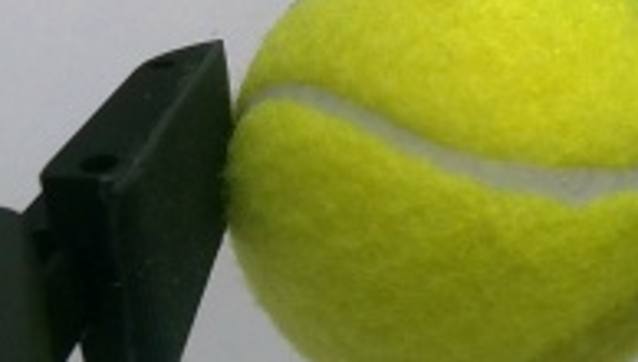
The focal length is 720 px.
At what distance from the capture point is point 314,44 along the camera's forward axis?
2.85 inches

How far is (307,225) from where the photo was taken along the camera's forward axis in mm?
73

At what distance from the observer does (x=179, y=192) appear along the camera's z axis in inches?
3.35

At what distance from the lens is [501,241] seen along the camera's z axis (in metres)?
0.065

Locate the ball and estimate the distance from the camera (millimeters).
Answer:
(471, 169), 64 millimeters

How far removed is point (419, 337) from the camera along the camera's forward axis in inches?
2.83

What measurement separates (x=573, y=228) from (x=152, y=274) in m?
0.044

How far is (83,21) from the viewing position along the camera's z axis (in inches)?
13.72

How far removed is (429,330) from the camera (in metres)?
0.071

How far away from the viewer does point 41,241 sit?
79 millimetres

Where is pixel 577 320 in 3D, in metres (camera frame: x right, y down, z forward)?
(0.026, 0.014, 0.069)

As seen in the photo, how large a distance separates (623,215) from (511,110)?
0.051 ft

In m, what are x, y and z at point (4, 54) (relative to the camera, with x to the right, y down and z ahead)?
(-0.134, -0.055, 0.329)
